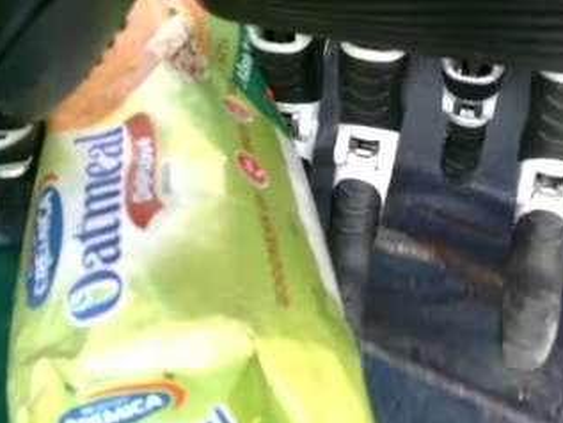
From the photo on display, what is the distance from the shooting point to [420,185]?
47.0 centimetres

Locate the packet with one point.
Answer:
(178, 335)

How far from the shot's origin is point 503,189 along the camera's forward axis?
17.55 inches

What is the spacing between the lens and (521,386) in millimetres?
204

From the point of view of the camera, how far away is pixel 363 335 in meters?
0.216

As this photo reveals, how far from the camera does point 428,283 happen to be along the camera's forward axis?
30.7cm

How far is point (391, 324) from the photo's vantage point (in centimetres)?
23.8

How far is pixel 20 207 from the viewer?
283 millimetres

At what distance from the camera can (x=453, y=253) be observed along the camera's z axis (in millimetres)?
401
